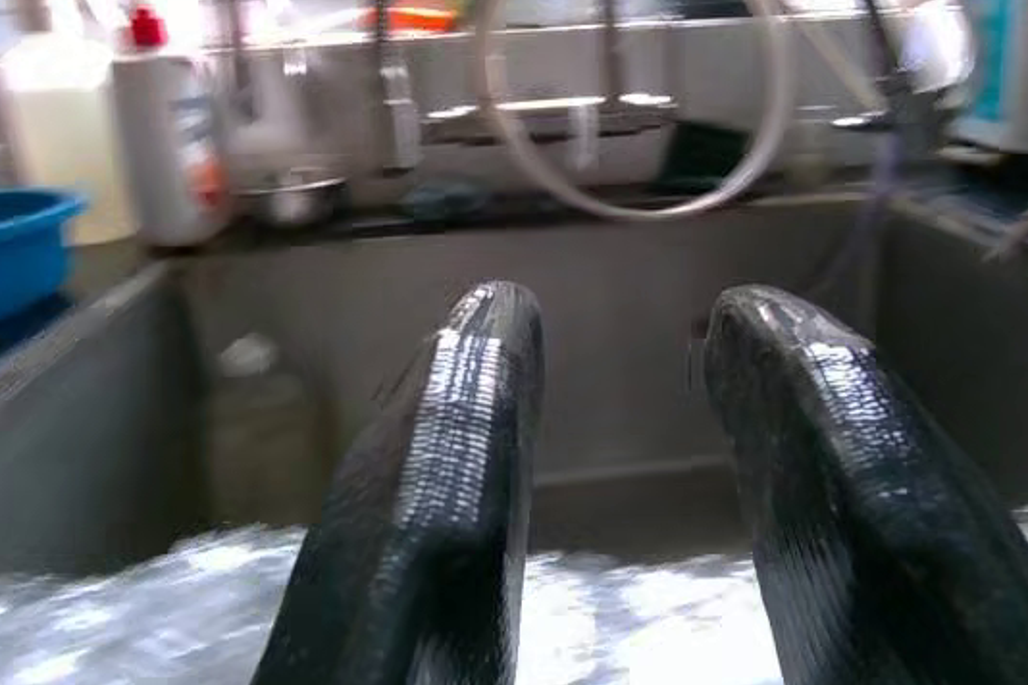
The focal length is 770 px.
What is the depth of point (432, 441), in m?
0.062
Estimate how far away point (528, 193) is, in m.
0.598
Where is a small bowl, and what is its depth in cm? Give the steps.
Position in the image: (301, 197)
Edge pixels: (239, 198), (341, 198)
Size in the image = 341 - 239 = 102 px
Physical size ≈ 7.6 cm
Distance from the camera = focal length * physical size / size in the image = 770 * 7.6 / 102 = 57.4 cm
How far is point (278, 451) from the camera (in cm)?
54.5
